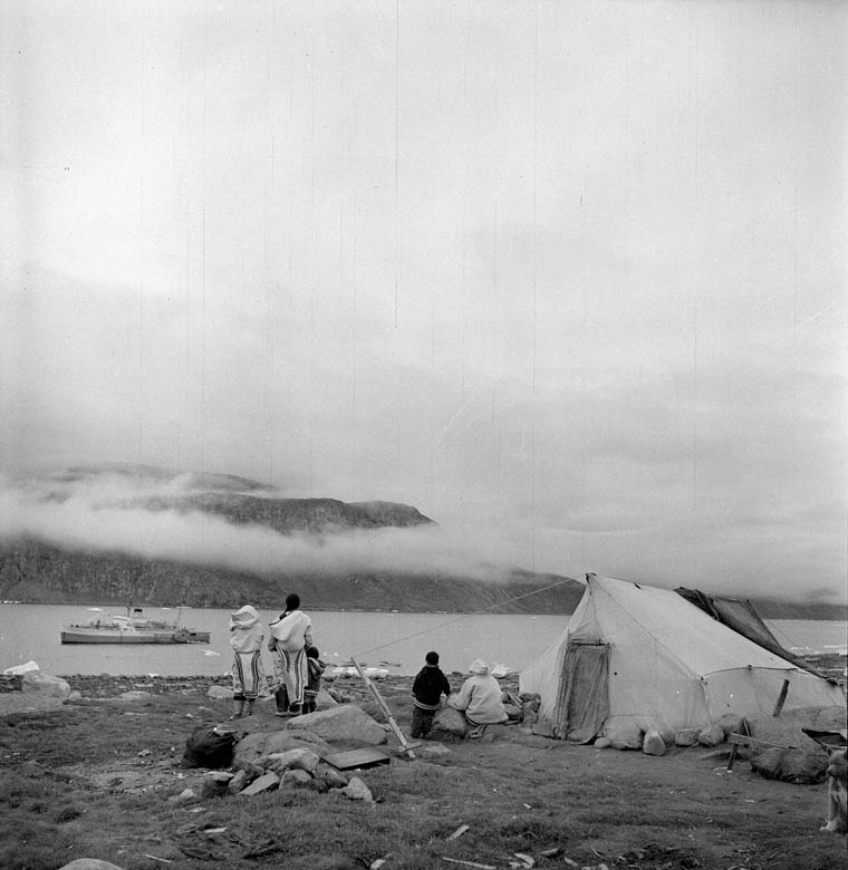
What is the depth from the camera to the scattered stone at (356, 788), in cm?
875.8
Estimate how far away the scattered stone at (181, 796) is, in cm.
879.7
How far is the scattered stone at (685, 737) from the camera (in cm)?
1255.5
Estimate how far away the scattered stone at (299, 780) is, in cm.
892.2
